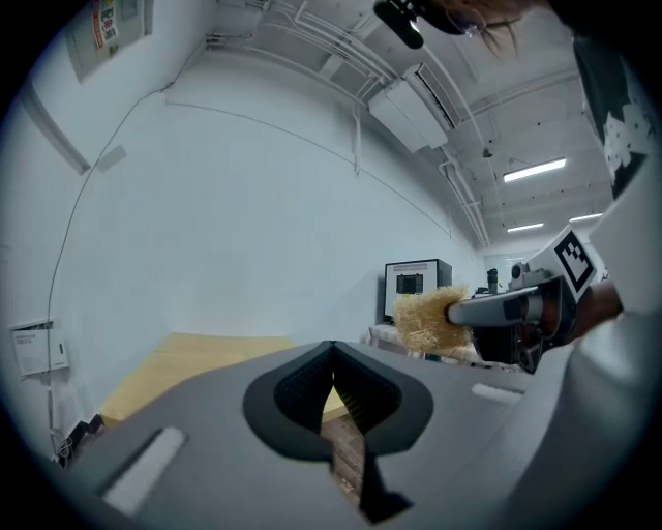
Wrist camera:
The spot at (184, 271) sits 588 millimetres from the camera.
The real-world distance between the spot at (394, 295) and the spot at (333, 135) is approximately 1486 millimetres.
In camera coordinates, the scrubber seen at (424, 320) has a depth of 145 millimetres.
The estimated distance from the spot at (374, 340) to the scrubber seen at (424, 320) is 986 millimetres.
